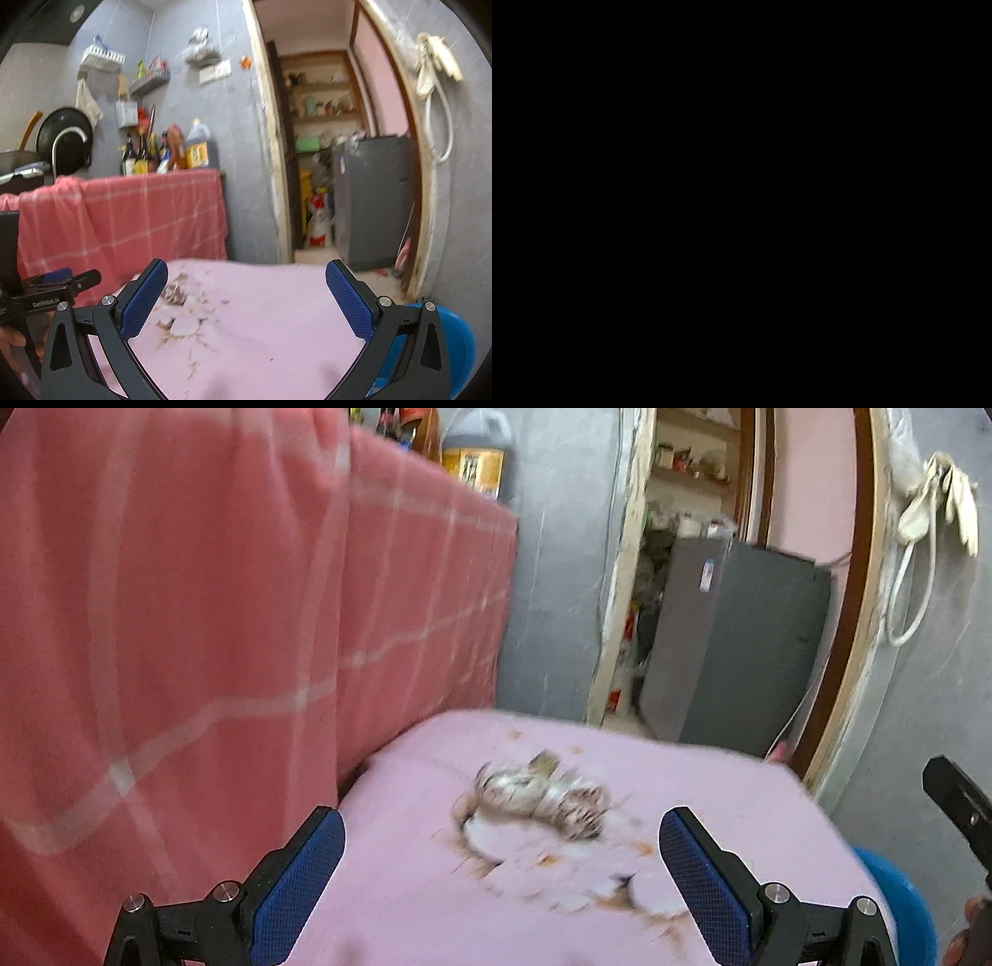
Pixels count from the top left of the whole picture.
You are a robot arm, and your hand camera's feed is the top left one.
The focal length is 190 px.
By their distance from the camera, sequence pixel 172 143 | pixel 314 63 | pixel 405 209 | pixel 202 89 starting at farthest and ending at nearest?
pixel 314 63 > pixel 405 209 > pixel 202 89 > pixel 172 143

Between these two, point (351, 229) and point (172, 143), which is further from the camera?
point (351, 229)

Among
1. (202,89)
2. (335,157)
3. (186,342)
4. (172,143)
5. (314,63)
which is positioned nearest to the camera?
(186,342)

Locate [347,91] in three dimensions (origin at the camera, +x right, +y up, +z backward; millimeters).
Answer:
(1152, 1265, -1594)

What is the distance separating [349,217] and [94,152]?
4.743 feet

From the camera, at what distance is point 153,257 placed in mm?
448

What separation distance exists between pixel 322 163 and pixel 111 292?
5.598 feet

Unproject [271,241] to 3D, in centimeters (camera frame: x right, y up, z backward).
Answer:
(11.9, -16.0, -81.5)

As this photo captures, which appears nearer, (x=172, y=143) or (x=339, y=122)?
(x=172, y=143)

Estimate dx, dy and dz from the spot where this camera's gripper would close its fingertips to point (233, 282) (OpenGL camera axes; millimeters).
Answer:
(-23, -117, -227)

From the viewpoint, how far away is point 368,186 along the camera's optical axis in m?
0.93

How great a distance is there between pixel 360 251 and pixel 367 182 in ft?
1.41

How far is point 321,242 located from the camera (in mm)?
1563

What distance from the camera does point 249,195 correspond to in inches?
31.82

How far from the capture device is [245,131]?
762 mm

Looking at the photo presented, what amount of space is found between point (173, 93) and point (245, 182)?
64.8cm

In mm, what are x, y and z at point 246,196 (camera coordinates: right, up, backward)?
(10, 35, -813)

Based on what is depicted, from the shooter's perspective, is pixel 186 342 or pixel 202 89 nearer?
pixel 186 342

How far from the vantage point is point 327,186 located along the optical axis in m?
1.60

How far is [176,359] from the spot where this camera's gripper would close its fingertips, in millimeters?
169

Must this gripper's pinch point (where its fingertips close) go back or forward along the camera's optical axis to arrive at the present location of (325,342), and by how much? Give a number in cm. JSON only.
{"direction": "forward", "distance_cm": 3.6}

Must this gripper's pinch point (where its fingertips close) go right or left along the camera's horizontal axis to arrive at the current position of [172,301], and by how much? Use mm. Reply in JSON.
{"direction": "left", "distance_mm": 125}

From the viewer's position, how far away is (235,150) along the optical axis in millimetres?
790

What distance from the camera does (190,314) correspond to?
0.813 feet

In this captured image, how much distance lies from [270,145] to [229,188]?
0.25 metres

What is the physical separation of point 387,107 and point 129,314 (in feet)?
5.75

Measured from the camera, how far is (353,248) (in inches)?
40.14
